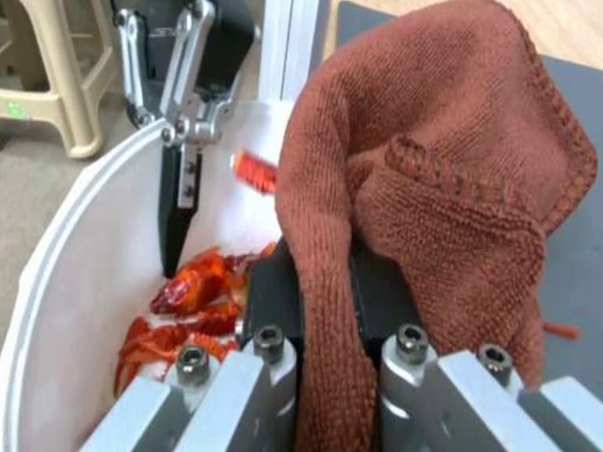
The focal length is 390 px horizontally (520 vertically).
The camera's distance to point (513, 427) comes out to 66 mm.
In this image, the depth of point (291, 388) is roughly 91 mm.
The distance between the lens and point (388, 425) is 91 mm.
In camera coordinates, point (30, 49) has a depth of 1208 mm.
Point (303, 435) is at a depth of 93 mm.
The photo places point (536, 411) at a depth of 76 mm.
